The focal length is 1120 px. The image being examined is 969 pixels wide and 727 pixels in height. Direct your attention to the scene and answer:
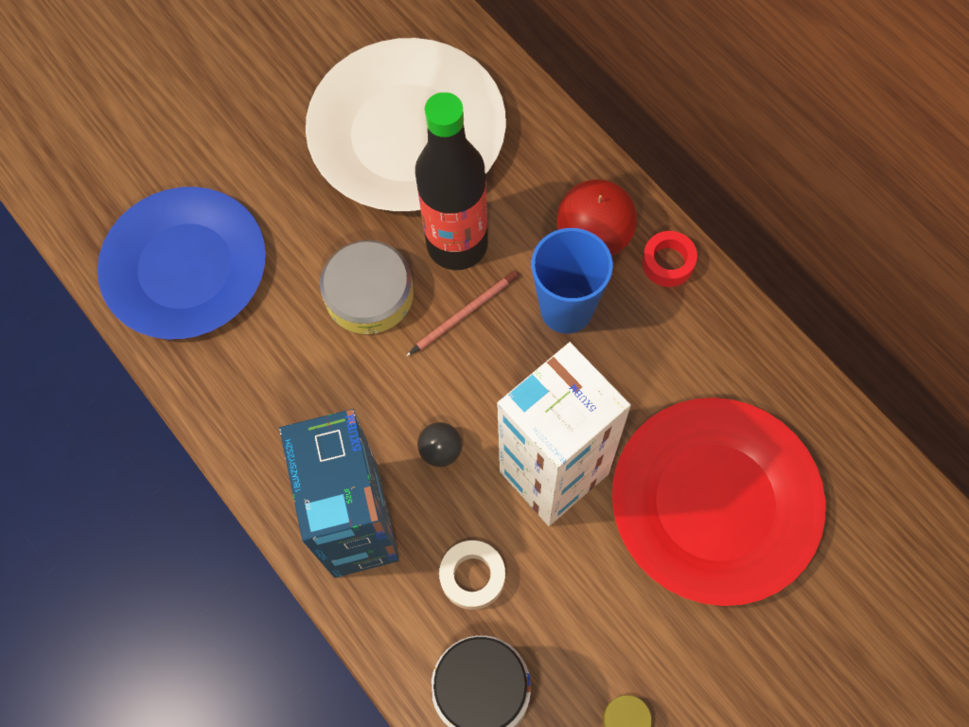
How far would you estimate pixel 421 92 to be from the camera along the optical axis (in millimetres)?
1143

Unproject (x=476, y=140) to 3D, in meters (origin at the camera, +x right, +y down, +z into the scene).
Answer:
(-0.008, -0.221, 1.115)

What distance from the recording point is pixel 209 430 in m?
1.027

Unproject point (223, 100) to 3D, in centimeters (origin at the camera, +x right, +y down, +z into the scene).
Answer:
(-26.7, -26.9, 114.9)

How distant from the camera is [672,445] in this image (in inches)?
39.52

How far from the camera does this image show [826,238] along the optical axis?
47.49 inches

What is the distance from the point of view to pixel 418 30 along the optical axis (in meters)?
1.174

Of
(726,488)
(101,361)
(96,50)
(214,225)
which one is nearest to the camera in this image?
(726,488)

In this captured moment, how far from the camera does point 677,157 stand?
1.371m

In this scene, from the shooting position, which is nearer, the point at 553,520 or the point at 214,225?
the point at 553,520

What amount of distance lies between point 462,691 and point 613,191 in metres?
0.464

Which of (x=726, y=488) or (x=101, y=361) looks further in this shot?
(x=101, y=361)

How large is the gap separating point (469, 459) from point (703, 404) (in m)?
0.216

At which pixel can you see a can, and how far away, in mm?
(367, 287), 1035 mm

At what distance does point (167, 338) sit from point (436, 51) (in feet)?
1.298

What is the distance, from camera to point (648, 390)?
1031mm

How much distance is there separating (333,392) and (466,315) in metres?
0.144

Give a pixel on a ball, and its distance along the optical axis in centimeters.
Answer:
[439, 444], 97.7 centimeters

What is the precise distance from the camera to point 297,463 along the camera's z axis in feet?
2.772
